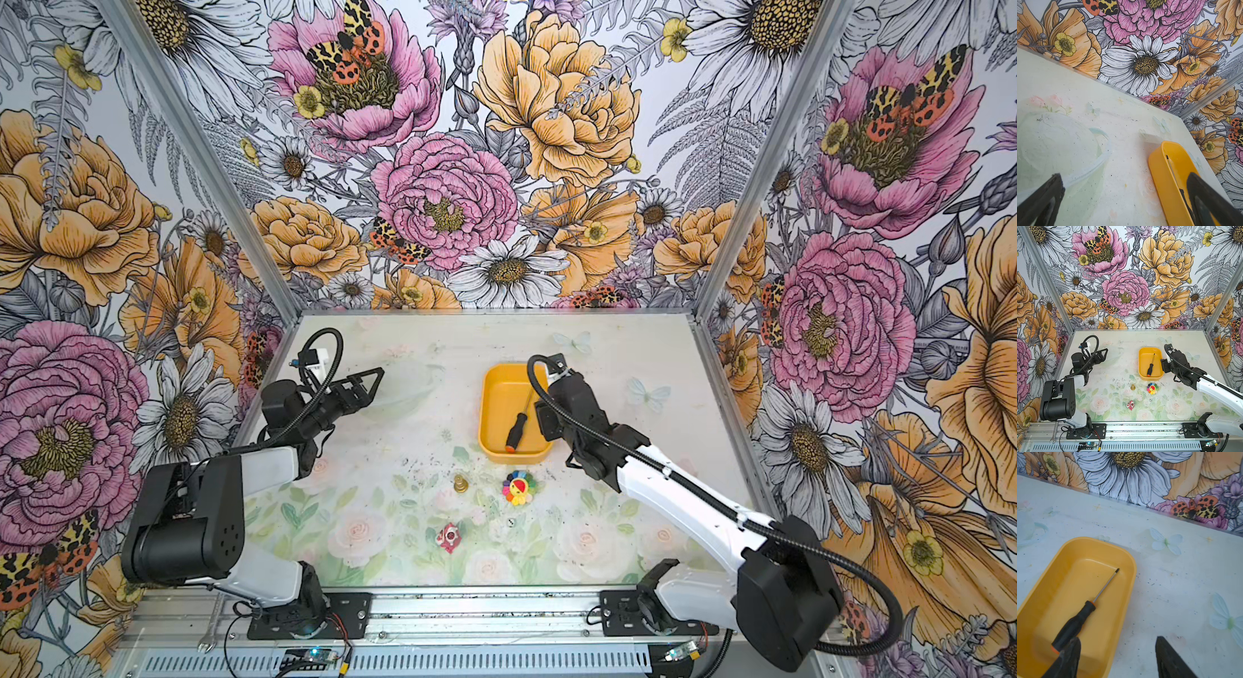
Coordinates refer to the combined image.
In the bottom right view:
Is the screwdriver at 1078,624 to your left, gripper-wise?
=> yes
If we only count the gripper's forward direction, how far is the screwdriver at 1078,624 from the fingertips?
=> That'd be 0.104 m.
